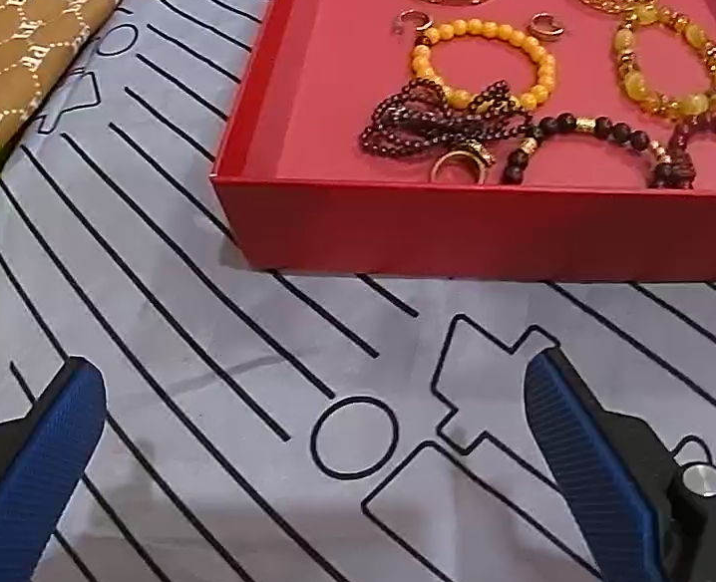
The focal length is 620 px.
Depth-wise, which is further back, the spot at pixel <551, 320> or the spot at pixel <661, 223>?
Answer: the spot at pixel <551, 320>
Is the spot at pixel <263, 348> in excess of 390 mm from the lens?
Answer: no
Camera distance of the spot at pixel <232, 158>? Give it in millimeters.
Answer: 181 mm
